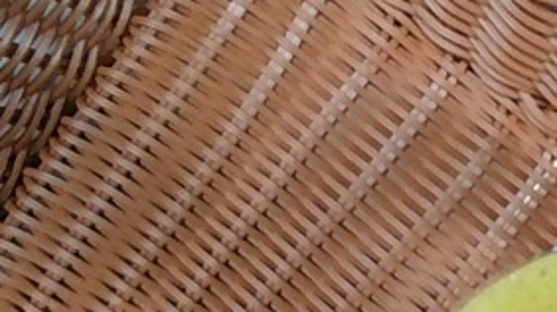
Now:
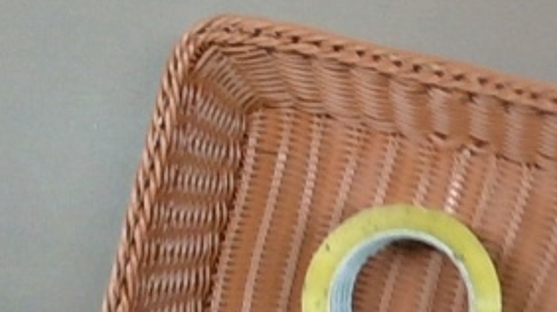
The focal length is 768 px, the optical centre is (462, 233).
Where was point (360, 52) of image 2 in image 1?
out of view
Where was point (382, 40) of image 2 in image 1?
out of view
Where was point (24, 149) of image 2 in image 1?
out of view
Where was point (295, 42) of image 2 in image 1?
out of view
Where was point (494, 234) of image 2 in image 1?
out of view
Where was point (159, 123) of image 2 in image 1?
out of view
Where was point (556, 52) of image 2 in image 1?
out of view
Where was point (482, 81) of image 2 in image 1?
out of view
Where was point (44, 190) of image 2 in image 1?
out of view
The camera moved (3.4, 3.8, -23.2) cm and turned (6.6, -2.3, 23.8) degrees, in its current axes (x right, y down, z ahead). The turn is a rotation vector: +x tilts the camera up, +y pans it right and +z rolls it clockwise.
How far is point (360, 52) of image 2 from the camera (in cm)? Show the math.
Same point in image 1: out of view, so can't triangulate
Depth by eye ≈ 43.4 cm
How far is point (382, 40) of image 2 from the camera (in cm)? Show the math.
Same point in image 1: out of view, so can't triangulate
Depth by eye ≈ 49.6 cm
